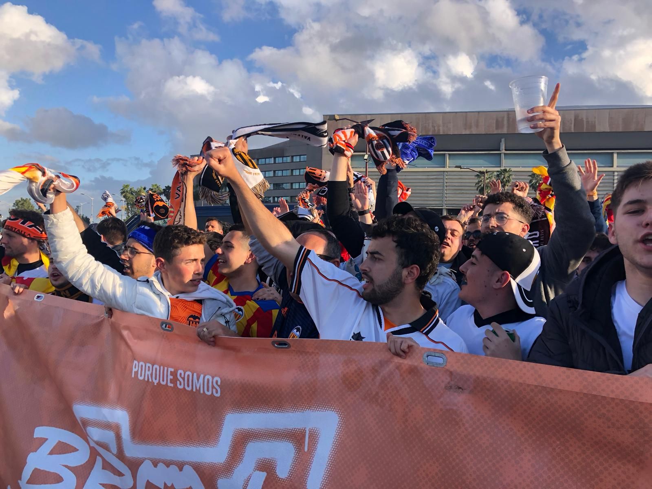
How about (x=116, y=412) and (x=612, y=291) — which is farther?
(x=116, y=412)

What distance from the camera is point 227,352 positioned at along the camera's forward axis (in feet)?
8.11

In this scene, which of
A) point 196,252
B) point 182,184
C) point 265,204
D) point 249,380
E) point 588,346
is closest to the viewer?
point 588,346

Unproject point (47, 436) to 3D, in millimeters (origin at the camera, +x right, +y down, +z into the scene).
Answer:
(-1474, 1019, 2865)

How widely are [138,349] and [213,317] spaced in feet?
1.72

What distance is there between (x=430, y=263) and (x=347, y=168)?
1.75 metres

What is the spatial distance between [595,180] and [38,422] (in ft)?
13.4

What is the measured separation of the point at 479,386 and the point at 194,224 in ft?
10.4

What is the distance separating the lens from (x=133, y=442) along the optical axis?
2578 mm

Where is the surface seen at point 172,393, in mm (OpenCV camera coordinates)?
(-720, 697, 2535)

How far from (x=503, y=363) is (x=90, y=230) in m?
3.47

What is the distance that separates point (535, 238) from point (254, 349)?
3844 millimetres

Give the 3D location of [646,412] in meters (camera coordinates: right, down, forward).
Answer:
(0.94, 0.49, 1.59)

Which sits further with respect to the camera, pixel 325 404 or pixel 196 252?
pixel 196 252

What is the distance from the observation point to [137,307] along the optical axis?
311cm

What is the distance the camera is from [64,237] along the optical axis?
3084mm

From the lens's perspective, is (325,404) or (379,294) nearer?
(325,404)

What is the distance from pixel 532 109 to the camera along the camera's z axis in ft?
8.29

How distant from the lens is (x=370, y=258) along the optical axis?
277cm

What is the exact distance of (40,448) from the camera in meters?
2.85

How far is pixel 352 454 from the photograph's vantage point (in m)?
2.02

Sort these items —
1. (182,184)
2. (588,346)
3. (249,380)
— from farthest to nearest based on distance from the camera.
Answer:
(182,184) > (249,380) > (588,346)

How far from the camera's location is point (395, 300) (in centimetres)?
267
